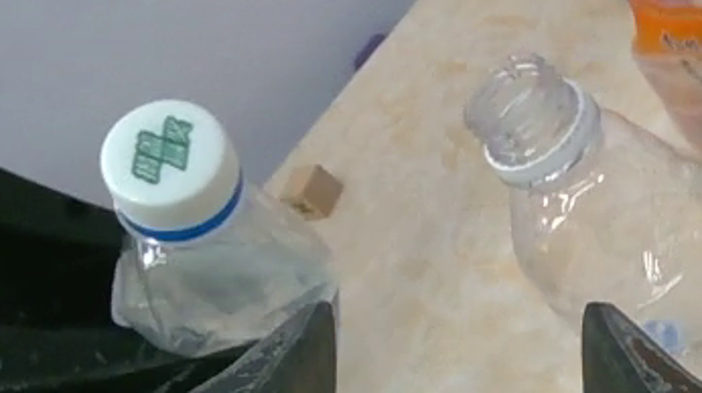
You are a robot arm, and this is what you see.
Input: Before the grasp: does the white cap near (169, 159) fit within a 1.5 centimeters grip aperture?
Output: No.
Input: the depth at the white cap near (169, 159)? Use centimeters.
Output: 20.1 centimeters.
